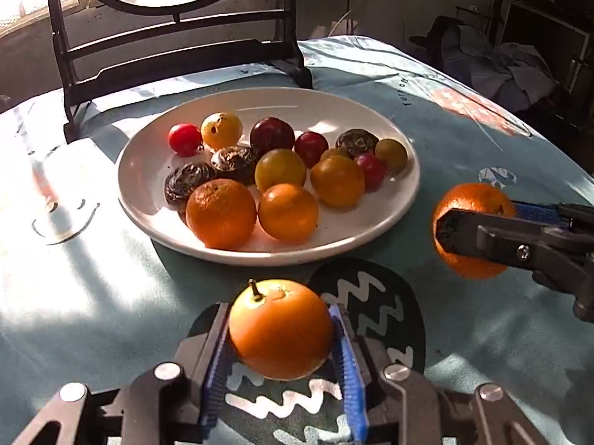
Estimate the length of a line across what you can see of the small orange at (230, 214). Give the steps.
True size ~ 4.5 cm
Edge pixels: (186, 210), (256, 217)
Size in the image = sqrt((256 - 186)**2 + (217 - 210)**2) = 70 px
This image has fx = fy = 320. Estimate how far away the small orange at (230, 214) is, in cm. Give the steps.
Depth = focal length * true size / size in the image = 320 * 4.5 / 70 = 20.6 cm
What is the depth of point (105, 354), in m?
0.16
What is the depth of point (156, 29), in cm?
36.6
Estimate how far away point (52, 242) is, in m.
0.22
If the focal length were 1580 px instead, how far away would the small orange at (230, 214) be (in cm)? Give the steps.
Depth = focal length * true size / size in the image = 1580 * 4.5 / 70 = 101.6 cm
